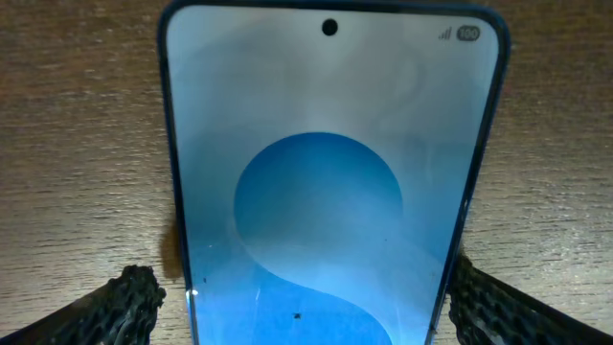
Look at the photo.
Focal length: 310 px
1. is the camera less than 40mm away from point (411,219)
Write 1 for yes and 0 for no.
0
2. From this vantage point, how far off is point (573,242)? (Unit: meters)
0.091m
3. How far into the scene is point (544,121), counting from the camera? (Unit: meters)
0.079m
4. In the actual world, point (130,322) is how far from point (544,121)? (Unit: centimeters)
12.1cm
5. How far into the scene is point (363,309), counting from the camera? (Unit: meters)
0.095m
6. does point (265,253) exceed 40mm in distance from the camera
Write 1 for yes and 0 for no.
1
